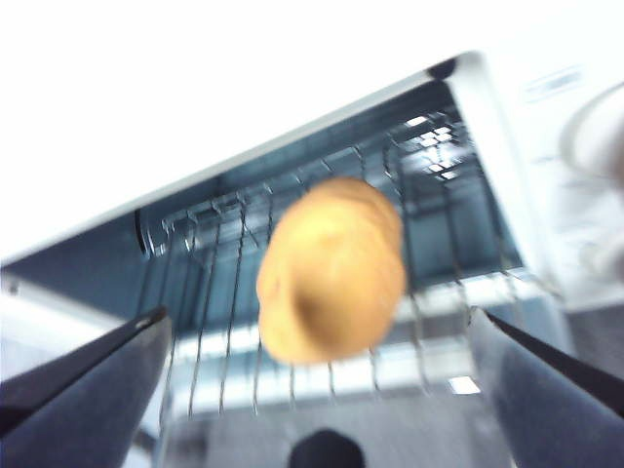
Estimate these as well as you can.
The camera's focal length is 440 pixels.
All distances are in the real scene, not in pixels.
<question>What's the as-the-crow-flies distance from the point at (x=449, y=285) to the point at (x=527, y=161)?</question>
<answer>Looks like 11.5 centimeters.</answer>
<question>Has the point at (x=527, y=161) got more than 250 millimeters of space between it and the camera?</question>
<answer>No.</answer>
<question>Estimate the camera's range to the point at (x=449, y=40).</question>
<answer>Depth: 9.7 centimeters.</answer>
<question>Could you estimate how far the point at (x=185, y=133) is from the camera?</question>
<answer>13.5 centimeters or so.</answer>
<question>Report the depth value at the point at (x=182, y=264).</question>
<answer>That's 37.6 centimeters.</answer>
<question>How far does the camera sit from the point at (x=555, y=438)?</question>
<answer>Maybe 8.7 centimeters.</answer>
